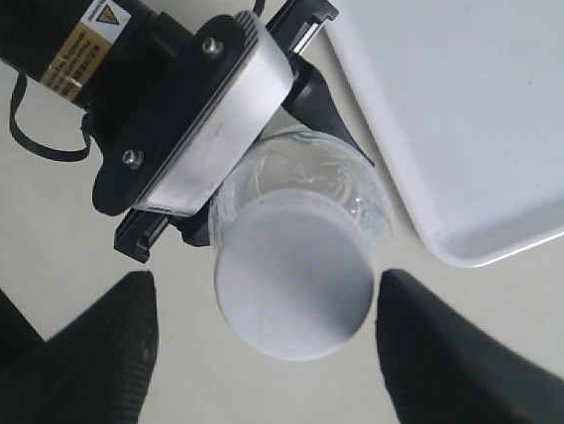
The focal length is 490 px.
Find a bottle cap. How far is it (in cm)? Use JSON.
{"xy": [293, 278], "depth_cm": 11.6}
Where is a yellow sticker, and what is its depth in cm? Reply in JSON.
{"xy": [91, 36], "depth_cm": 19.6}
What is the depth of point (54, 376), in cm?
7.3
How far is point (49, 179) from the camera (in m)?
0.371
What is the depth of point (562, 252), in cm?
32.2
